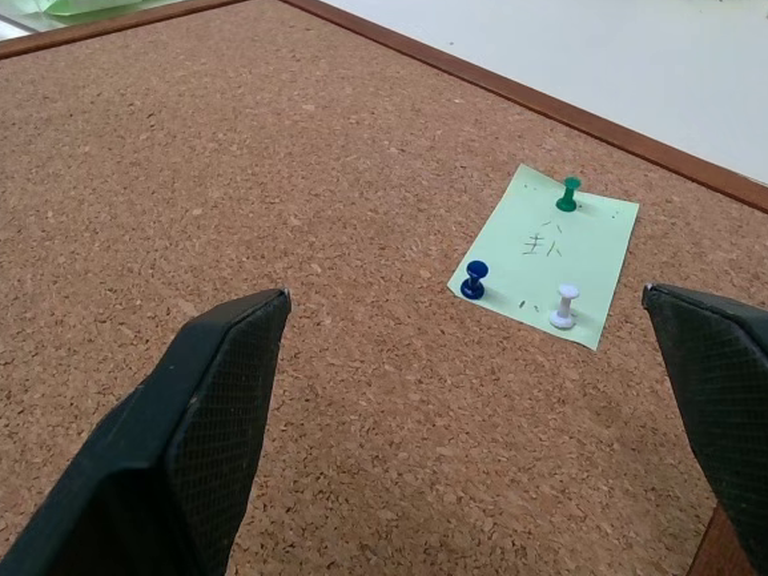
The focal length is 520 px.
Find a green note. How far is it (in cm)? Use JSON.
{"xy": [549, 256], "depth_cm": 18.8}
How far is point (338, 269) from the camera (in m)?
0.175
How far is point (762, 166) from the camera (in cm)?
26.5
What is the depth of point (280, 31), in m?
0.320
